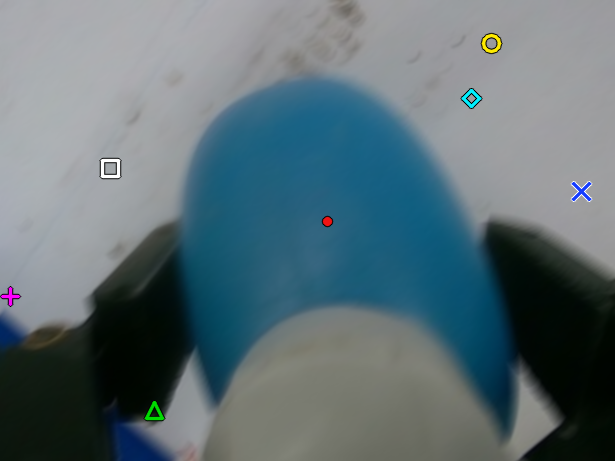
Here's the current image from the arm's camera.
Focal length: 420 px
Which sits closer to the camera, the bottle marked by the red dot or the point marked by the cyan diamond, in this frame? The bottle marked by the red dot
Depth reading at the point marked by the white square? 23.1 centimeters
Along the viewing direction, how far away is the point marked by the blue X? 21.1 centimeters
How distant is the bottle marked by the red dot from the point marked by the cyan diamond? 18.8 centimeters
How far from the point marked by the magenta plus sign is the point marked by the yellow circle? 30.6 centimeters
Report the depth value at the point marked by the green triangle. 7.4 centimeters
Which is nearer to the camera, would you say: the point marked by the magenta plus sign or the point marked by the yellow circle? The point marked by the yellow circle
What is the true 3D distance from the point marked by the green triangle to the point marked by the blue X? 22.2 centimeters
